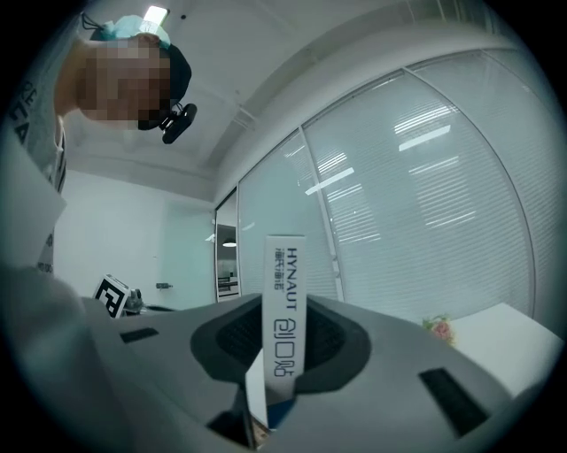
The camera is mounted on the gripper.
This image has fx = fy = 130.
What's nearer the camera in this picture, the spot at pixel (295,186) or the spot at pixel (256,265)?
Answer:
the spot at pixel (295,186)
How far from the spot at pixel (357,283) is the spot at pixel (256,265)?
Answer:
911 millimeters
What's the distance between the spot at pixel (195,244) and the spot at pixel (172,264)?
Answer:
487 millimeters
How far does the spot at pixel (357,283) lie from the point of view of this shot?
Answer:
636 millimeters
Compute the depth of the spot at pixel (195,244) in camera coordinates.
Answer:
1972 millimeters
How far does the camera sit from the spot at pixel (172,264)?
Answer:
1606 millimeters
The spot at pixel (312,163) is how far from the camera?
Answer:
965 millimeters
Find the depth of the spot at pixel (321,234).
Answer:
842 millimeters
